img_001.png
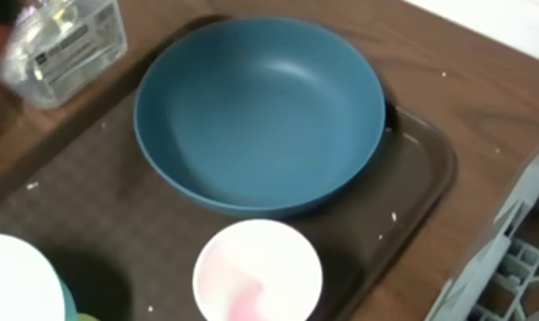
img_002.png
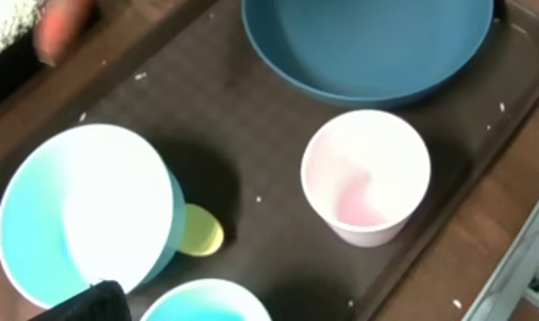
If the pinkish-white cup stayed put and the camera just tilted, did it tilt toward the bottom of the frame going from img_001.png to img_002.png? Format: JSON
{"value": "yes"}
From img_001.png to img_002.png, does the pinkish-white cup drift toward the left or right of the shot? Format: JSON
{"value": "right"}
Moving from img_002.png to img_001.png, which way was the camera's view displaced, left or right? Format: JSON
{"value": "right"}
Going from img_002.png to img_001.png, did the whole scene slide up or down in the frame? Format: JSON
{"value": "down"}
